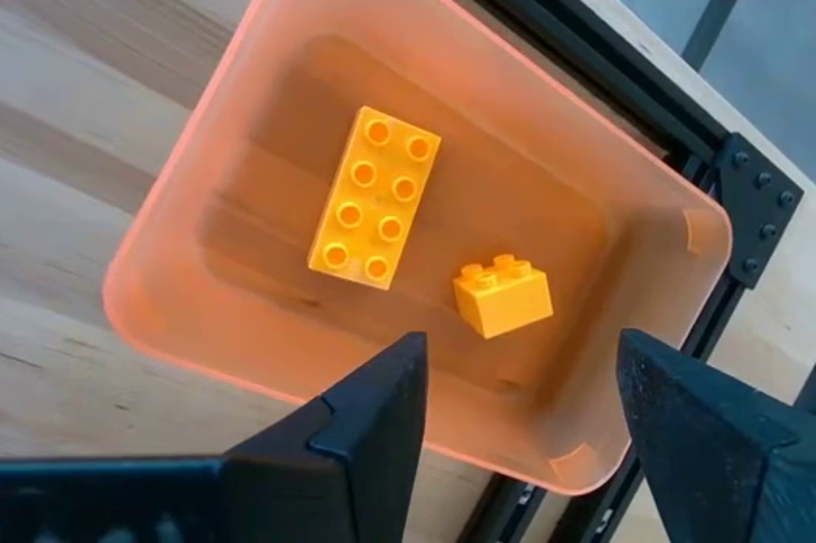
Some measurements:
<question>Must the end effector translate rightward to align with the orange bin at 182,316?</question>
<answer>nope</answer>
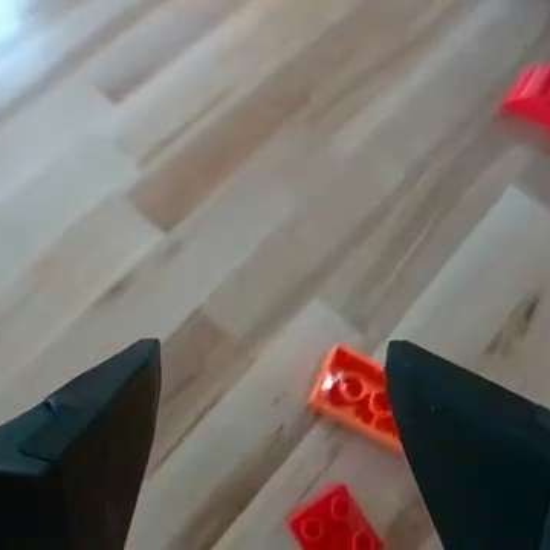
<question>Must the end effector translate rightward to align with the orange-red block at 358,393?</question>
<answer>yep</answer>
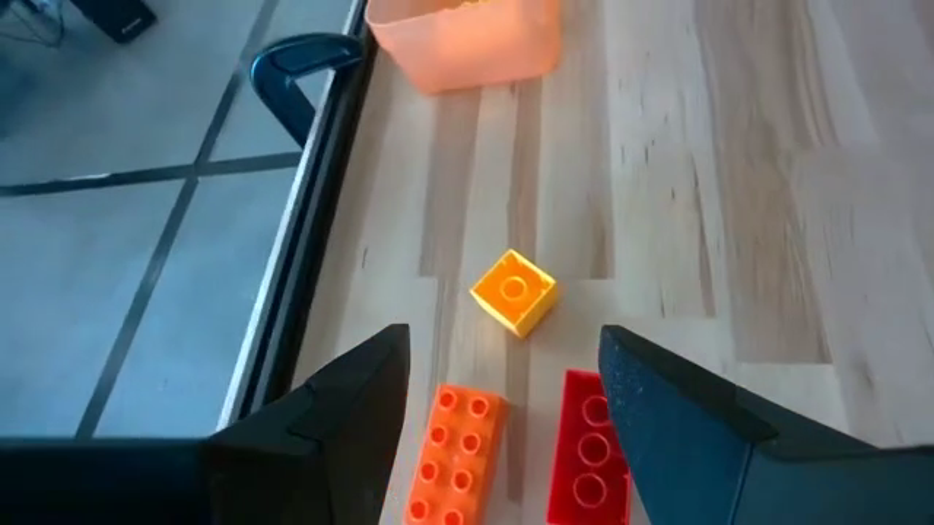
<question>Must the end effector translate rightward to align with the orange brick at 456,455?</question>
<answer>nope</answer>
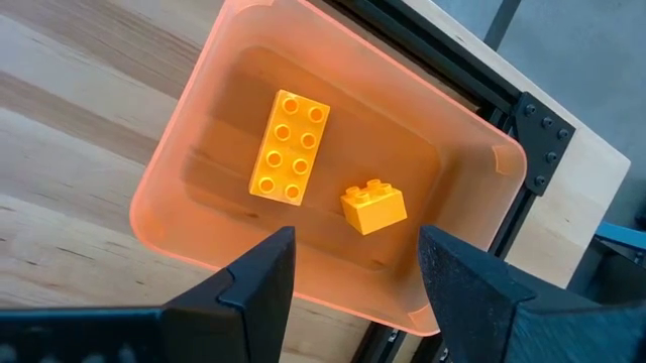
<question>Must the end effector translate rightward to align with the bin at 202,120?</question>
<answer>nope</answer>
